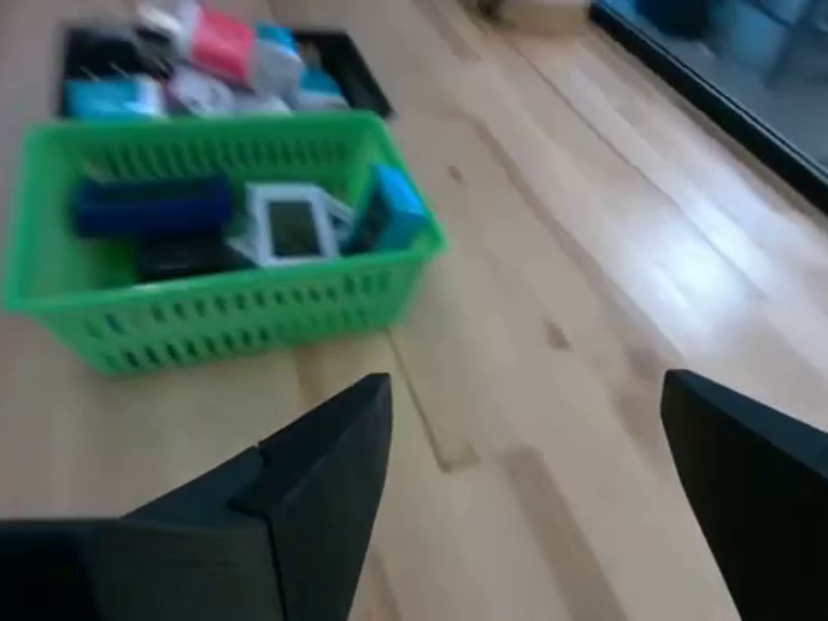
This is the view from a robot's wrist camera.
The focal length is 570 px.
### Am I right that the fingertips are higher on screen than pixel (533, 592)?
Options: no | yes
yes

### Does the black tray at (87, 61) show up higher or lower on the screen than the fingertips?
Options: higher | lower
higher

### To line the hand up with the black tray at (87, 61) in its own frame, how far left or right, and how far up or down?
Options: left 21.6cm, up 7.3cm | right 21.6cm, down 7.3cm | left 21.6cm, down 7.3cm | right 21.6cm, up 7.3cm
left 21.6cm, up 7.3cm

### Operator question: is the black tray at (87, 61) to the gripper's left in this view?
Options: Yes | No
Yes

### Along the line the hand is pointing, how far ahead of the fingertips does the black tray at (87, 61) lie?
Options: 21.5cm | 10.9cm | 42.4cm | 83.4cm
21.5cm

